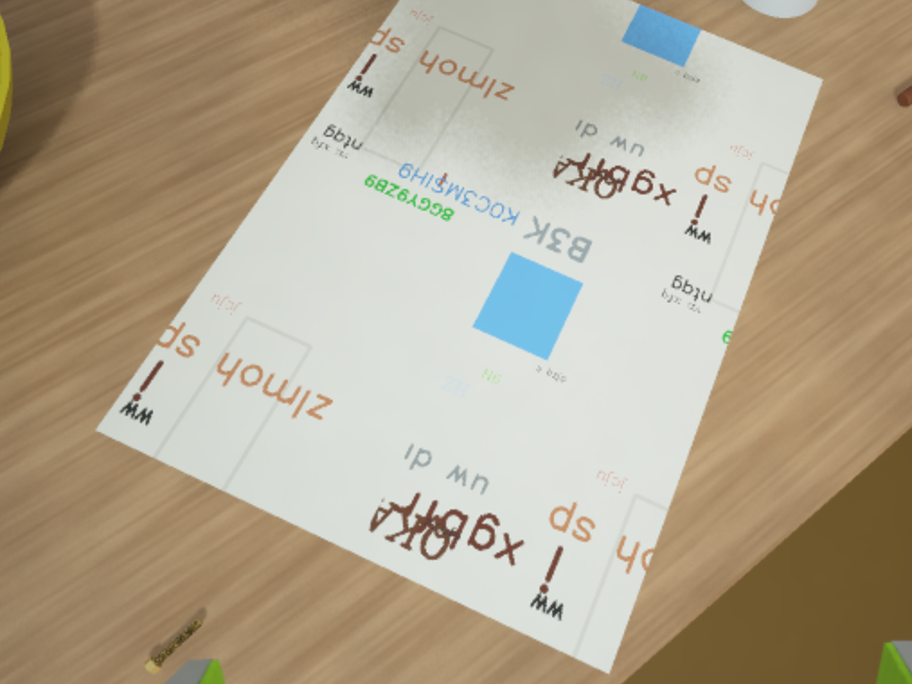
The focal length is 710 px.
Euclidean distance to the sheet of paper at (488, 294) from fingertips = 21.2 cm
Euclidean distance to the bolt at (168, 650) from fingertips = 19.9 cm
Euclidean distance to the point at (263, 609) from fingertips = 18.7 cm
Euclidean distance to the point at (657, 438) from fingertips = 19.0 cm
